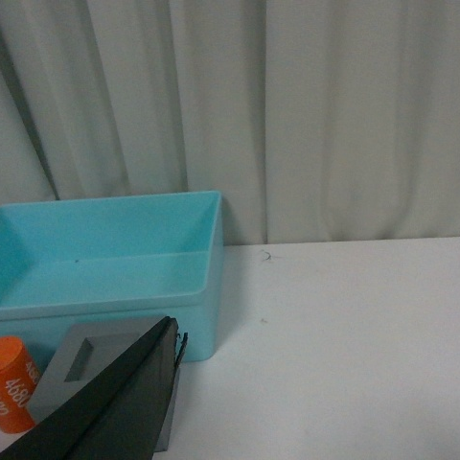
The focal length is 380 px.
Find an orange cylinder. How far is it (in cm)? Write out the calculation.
Position in the image: (9, 381)
Opposite edges: (9, 336), (9, 433)
Size in the image = 433 − 336 = 97 px
Real size ≈ 9.0 cm
Distance = focal length × real size ÷ size in the image = 380 × 9.0 ÷ 97 = 35.3 cm
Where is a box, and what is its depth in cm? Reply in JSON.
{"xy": [94, 307], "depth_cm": 35.7}
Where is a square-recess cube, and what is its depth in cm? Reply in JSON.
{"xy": [94, 353], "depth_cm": 34.8}
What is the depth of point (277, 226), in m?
0.60
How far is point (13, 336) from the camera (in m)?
0.35
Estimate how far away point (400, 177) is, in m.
0.57
